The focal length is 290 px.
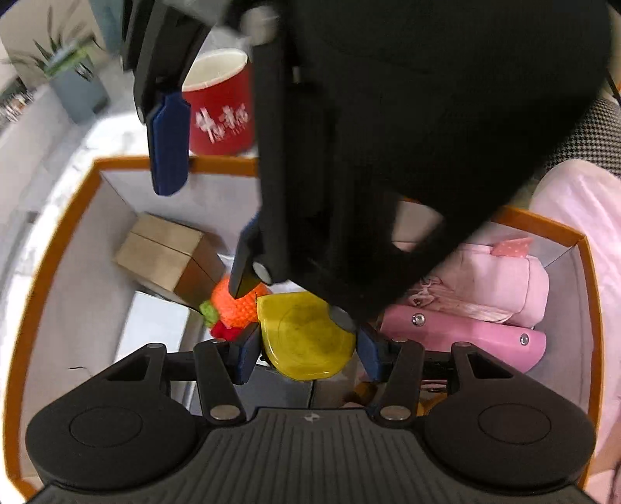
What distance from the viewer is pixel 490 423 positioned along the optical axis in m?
0.047

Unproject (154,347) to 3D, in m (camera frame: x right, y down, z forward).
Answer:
(-0.055, 0.031, 0.088)

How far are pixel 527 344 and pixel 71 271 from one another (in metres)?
0.235

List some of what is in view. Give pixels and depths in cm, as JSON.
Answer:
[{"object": "yellow lid", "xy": [307, 337], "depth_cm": 12.5}]

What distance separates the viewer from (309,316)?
128mm

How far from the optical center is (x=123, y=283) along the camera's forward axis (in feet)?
0.497

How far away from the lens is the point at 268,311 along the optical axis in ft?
0.421

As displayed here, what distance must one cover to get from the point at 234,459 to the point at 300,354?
80 millimetres

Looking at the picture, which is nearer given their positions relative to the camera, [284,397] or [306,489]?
[306,489]

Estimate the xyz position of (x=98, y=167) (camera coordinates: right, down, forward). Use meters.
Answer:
(-0.112, -0.049, 0.116)

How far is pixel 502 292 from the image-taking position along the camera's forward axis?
0.115 metres

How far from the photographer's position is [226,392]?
0.225 ft

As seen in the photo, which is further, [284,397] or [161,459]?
[284,397]

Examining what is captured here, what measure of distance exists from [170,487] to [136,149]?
34.1 centimetres

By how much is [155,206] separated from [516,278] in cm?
20.1

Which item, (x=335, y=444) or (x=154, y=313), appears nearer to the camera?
(x=335, y=444)

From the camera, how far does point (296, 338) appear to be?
0.409 feet

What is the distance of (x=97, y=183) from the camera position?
11.7 centimetres
